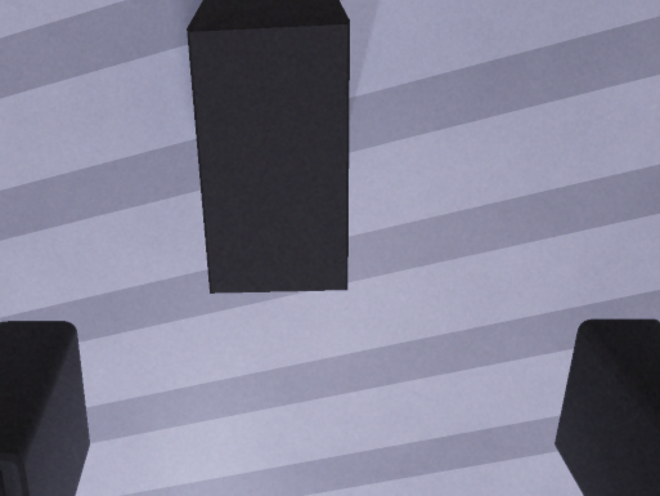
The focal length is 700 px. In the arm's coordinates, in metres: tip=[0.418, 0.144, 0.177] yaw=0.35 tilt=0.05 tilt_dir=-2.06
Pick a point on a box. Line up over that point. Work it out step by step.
Box: pixel (273, 137)
Spot straight below the gripper: (298, 126)
Gap right in the picture ≈ -0.007 m
Gap up in the picture ≈ -0.003 m
Picture right, in the arm's axes = (cos(yaw), sin(yaw)) = (cos(0.35), sin(0.35)) = (0.939, 0.343)
Picture up, in the arm's axes = (-sin(yaw), cos(yaw)) = (-0.343, 0.939)
Move = gap right × picture right + gap up × picture up = -0.007 × (0.939, 0.343) + (-0.003) × (-0.343, 0.939) = (-0.006, -0.005) m
New position = tip + move = (0.418, 0.144) + (-0.006, -0.005) = (0.412, 0.139) m
Length of the move = √((-0.006)² + (-0.005)²) = 0.008 m
Lined up before moving (within 0.02 m)? 0.008 < 0.02, so yes
